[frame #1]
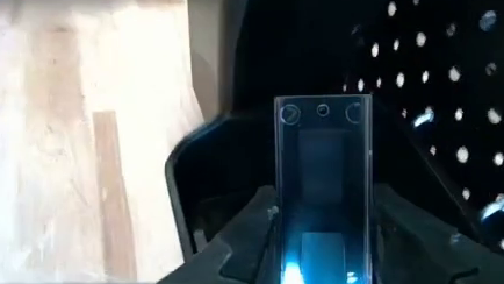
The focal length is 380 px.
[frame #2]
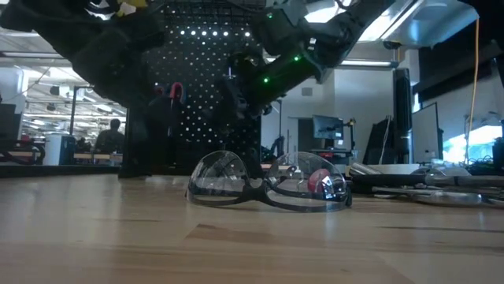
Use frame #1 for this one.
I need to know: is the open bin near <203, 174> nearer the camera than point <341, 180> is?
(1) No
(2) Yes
1

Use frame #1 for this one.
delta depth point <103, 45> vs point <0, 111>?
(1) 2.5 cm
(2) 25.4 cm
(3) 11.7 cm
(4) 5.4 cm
4

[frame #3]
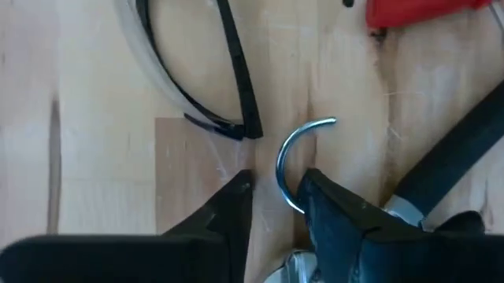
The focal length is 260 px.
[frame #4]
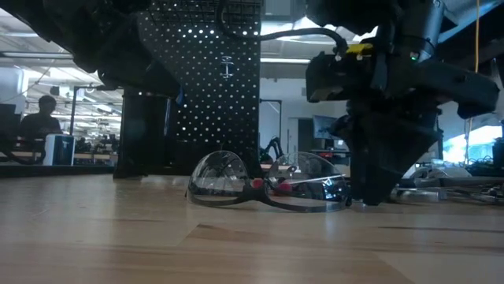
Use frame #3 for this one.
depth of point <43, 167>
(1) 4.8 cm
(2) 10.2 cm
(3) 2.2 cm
2

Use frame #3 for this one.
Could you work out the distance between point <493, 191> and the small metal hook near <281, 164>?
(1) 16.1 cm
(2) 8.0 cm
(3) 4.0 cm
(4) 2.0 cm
2

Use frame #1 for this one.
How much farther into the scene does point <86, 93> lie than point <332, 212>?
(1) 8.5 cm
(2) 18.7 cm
2

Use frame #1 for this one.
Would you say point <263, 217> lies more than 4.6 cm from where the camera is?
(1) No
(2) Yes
2

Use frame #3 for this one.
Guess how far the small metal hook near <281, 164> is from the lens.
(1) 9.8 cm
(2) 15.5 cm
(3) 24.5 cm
1

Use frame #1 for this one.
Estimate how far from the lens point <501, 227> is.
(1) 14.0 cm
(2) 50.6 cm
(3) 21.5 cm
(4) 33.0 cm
1

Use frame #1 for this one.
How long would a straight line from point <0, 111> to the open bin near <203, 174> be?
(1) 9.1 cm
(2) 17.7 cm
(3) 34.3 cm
2

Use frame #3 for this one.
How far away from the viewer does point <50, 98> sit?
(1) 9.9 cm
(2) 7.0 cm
1

